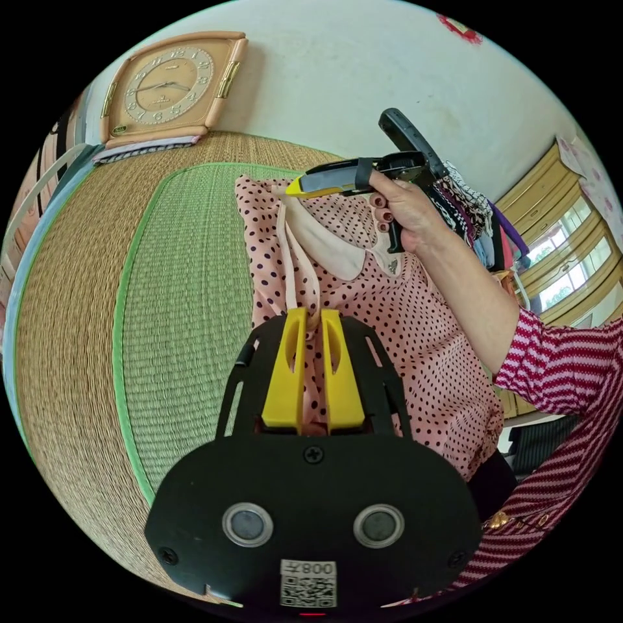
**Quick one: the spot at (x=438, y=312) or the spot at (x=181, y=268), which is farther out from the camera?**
The spot at (x=438, y=312), it's more distant.

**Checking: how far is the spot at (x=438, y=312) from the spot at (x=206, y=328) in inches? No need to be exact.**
Estimated: 18 in.

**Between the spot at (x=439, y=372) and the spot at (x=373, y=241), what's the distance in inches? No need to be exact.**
approx 12 in

